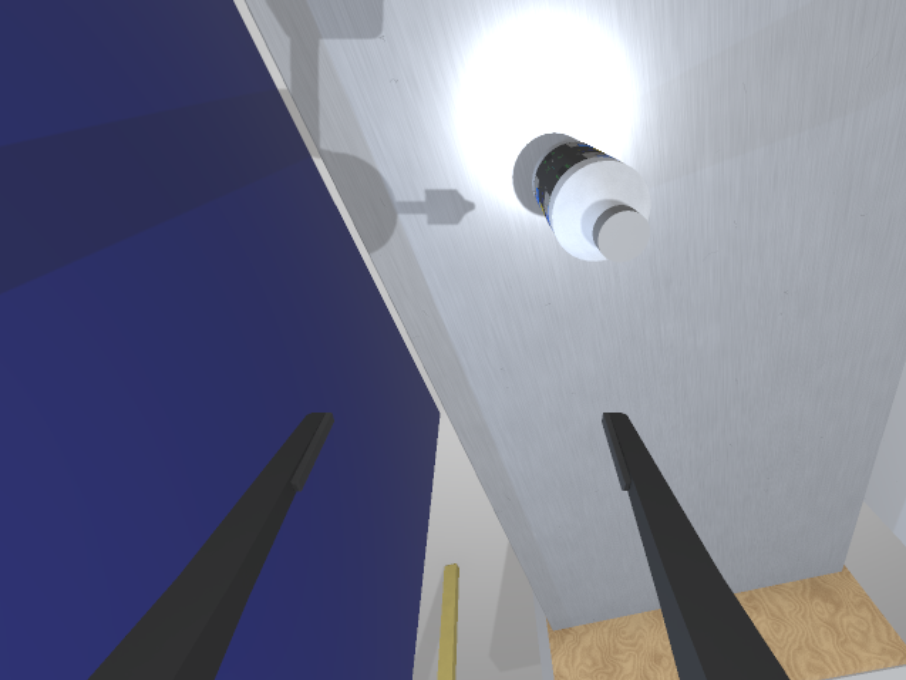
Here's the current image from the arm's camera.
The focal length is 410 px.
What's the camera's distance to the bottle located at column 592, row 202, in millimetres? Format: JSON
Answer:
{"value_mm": 249}
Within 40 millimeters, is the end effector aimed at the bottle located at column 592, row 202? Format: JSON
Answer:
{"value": false}
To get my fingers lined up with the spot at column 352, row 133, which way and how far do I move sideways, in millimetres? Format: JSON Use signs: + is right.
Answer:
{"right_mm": -111}
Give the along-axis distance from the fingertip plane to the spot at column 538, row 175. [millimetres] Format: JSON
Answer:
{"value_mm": 254}
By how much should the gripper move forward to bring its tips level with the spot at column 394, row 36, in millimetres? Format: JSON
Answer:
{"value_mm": 279}
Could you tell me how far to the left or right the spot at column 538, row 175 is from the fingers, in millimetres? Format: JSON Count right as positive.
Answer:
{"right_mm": 44}
